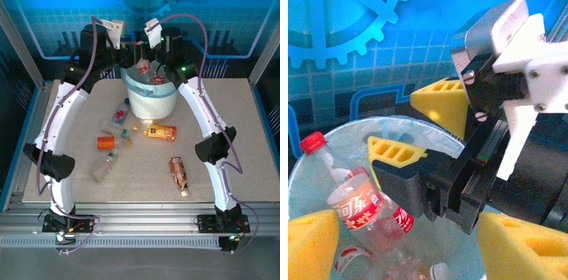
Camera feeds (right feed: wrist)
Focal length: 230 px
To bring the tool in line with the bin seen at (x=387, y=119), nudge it left.
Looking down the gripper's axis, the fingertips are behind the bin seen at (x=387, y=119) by 11 inches.
